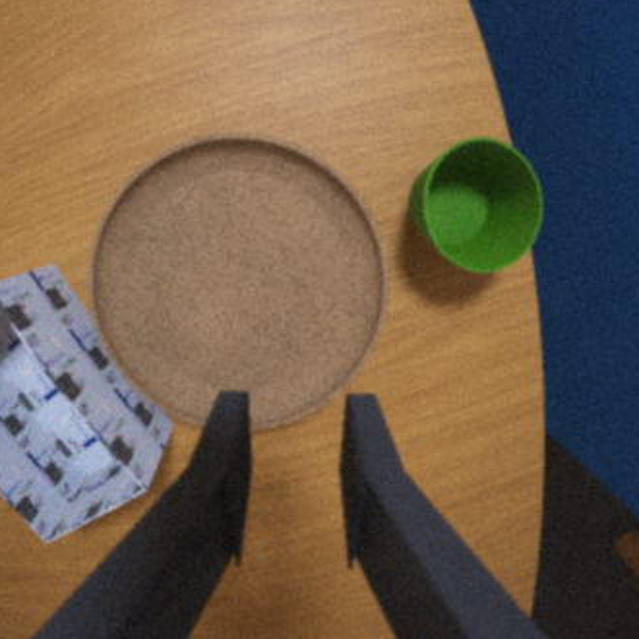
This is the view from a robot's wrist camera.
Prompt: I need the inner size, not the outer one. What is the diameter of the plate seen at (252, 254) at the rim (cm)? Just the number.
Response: 20.8

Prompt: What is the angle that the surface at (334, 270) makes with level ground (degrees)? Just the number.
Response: 0

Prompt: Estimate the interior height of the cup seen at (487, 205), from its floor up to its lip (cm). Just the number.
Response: 6.0

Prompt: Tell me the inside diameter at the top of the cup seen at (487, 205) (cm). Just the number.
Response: 8.2

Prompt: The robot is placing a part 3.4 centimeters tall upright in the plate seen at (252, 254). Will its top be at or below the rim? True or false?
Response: False.

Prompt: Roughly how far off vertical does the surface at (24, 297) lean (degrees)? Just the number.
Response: 0

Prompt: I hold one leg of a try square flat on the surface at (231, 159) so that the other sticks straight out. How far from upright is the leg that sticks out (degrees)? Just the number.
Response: 29

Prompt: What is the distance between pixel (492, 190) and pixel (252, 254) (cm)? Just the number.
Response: 18.5

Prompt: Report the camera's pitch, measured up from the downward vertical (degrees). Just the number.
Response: 16

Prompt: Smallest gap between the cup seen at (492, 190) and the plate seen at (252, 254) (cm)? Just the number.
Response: 2.7

